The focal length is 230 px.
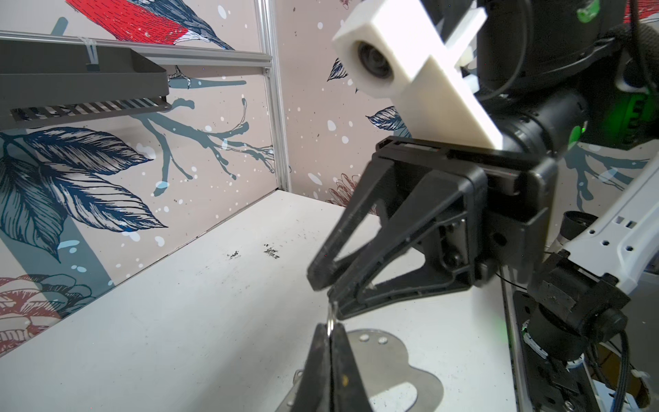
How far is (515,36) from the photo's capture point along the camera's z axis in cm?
12.9

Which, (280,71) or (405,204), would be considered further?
(280,71)

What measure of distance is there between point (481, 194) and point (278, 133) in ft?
2.680

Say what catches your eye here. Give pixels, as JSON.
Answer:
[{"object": "flat grey oval metal keyring", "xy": [390, 356]}, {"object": "wire ring", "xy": [332, 316]}]

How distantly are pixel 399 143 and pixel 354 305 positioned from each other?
3.95 inches

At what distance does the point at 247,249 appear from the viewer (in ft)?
1.939

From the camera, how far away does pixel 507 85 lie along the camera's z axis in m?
0.141

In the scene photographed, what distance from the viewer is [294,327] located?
15.88 inches

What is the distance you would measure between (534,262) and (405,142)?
90 mm

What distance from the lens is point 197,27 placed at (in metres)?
0.571

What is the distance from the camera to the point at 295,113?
0.797 metres

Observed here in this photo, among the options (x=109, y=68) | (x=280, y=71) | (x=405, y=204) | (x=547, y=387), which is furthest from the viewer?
(x=280, y=71)

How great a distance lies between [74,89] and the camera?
30.9 centimetres

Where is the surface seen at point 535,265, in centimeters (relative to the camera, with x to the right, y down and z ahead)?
(10.3, 3.0, 11.4)

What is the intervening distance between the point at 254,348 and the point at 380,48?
0.422 meters

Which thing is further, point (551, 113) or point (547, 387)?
point (547, 387)

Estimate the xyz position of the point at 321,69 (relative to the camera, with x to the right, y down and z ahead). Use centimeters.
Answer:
(-2.0, -36.2, 68.4)

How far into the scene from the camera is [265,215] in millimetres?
727
